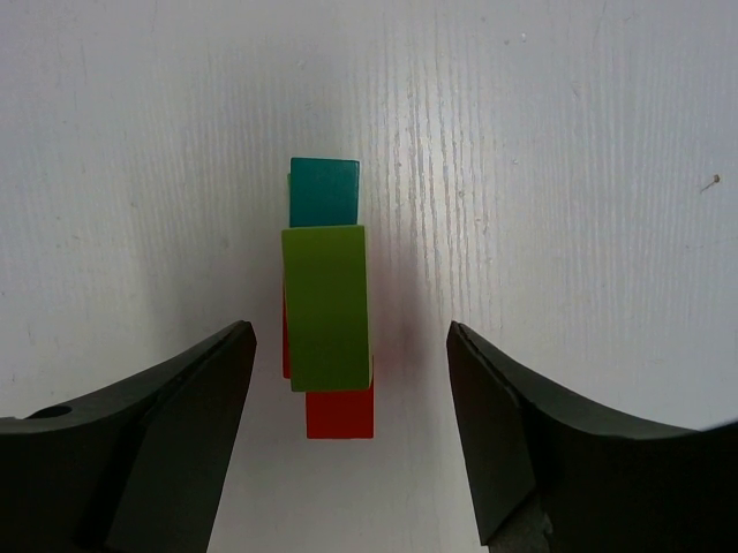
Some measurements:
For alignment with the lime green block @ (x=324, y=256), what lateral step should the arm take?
Left: 0.7 centimetres
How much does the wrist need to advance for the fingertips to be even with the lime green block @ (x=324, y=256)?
0.7 centimetres
